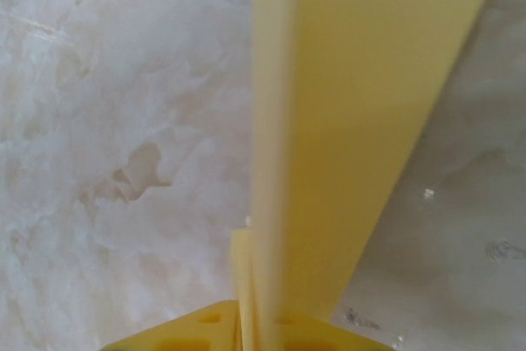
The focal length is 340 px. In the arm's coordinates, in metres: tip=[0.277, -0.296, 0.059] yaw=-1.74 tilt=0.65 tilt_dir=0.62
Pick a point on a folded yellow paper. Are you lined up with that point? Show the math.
Folded yellow paper: pixel (355, 111)
Going straight down, the gripper lands at: (303, 278)
Error right in the image: about 0.020 m
Error up in the image: about 0.062 m
Image right, in the arm's axes = (cos(yaw), sin(yaw)) = (cos(-1.74), sin(-1.74)) = (-0.168, -0.986)
Image up, in the arm's axes = (-sin(yaw), cos(yaw)) = (0.986, -0.168)
Move = error right * image right + error up * image up = 0.020 * (-0.168, -0.986) + 0.062 * (0.986, -0.168) = (0.058, -0.030) m
New position = tip + move = (0.277, -0.296) + (0.058, -0.030) = (0.335, -0.326) m
Length of the move = sqrt(0.058^2 + (-0.030)^2) = 0.065 m
Lined up (within 0.02 m)? 0.065 >= 0.02, so no
